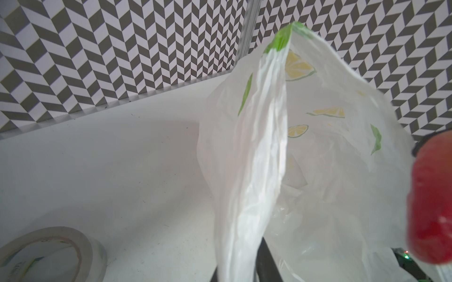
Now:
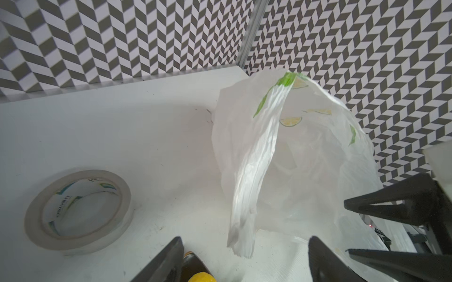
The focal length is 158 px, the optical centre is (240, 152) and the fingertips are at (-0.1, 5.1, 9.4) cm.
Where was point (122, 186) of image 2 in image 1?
[81, 243]
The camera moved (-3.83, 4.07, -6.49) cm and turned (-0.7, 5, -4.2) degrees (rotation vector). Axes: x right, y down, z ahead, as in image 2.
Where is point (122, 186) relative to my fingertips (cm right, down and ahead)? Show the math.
Match in image 1: (81, 243)
Lens distortion: small
Corrected for the turn = (81, 243) rotated by (0.7, -5, 4.2) degrees = (45, 236)
Parallax in x = 45 − 122 = -77 px
Pixels from centre = 45 − 240 = -195 px
Depth = (focal length × move right − pixels from centre × move ahead) / parallax = (158 × (-3.83) − (-195) × (-6.49)) / (-77) = (-605.14 − 1265.55) / (-77) = -1870.69 / (-77) = 24.3 cm
Right of the camera ≈ -18.4 cm
Down from the camera ≈ 4.9 cm
From the fingertips = (right, down, depth) − fingertips = (-18.4, 4.9, 24.3) − (-0.1, 5.1, 9.4) = (-18.3, -0.2, 14.9) cm
If I closed now, would that point be between the fingertips? no
